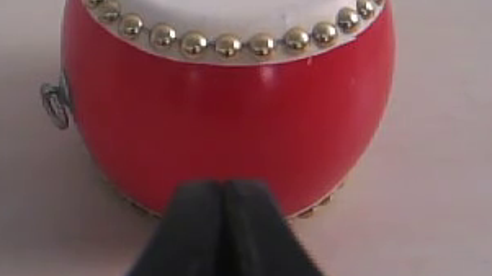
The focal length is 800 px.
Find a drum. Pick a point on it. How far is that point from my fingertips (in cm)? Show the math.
Where the fingertips would meet: pixel (224, 240), depth ≈ 12.0 cm
Drum: pixel (228, 38), depth ≈ 27.4 cm
Ahead = object depth - fingertip depth = 27.4 - 12.0 = 15.4 cm
Right of the fingertips ≈ 0.3 cm
Down from the fingertips ≈ -2.8 cm
Total distance = √(ahead² + right² + down²) = √(15.4² + 0.3² + (-2.8)²) = 15.7 cm
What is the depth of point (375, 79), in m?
0.307
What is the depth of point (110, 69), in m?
0.295
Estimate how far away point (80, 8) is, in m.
0.307
